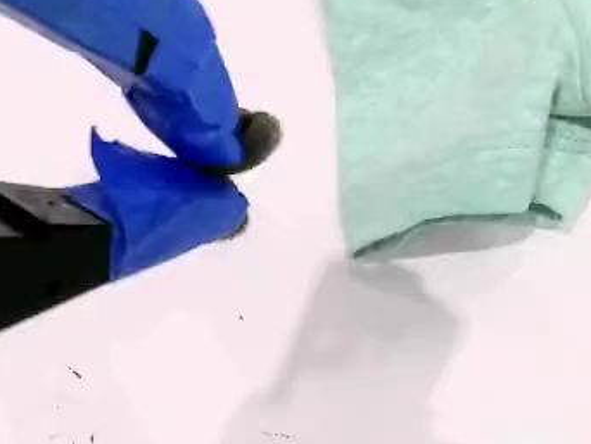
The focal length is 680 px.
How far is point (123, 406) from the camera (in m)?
0.20
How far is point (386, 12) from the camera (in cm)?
15.0
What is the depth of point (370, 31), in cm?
15.2
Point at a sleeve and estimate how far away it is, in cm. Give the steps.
Position in the image: (450, 38)
Opposite edges: (334, 72), (573, 44)
Size in the image = √((573 − 334)² + (72 − 44)²) = 241 px
Actual size ≈ 5.1 cm
Depth = focal length × actual size / size in the image = 680 × 5.1 / 241 = 14.4 cm
